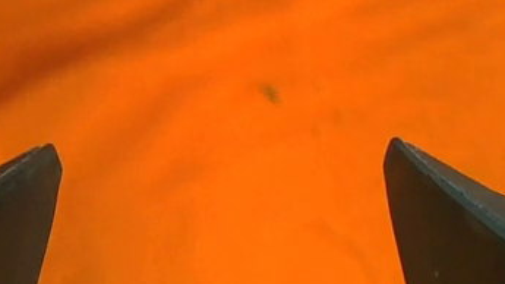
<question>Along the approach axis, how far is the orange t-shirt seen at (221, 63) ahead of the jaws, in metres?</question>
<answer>0.118 m.</answer>
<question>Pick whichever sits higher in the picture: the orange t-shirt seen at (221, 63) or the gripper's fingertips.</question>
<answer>The orange t-shirt seen at (221, 63).</answer>
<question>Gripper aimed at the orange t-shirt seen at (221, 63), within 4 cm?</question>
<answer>Nope.</answer>
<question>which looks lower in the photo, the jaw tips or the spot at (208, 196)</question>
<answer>The spot at (208, 196).</answer>
